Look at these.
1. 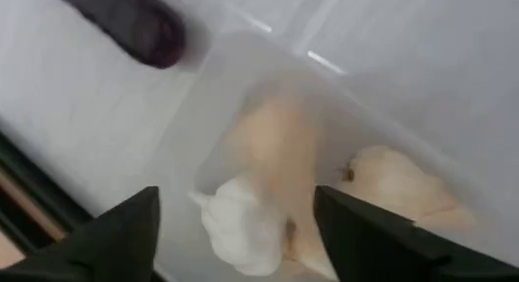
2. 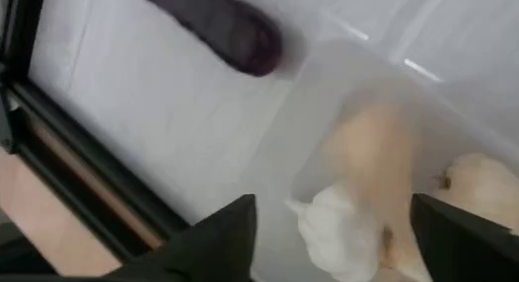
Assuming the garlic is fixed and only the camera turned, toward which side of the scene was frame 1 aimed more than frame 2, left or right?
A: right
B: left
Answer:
A
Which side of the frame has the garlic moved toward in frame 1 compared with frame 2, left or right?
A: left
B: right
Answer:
A
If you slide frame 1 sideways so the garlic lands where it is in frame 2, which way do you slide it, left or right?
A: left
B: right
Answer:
B
